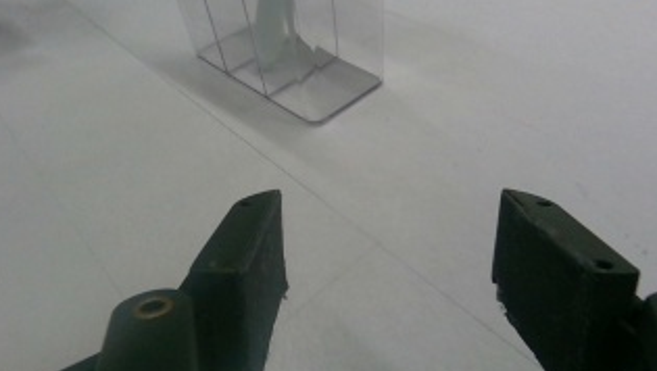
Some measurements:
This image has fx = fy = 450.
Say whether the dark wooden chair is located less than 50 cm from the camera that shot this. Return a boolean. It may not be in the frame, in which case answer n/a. n/a
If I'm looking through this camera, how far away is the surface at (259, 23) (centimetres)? Approximately 23.2 cm.
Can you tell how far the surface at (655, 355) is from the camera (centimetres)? Approximately 6.0 cm.
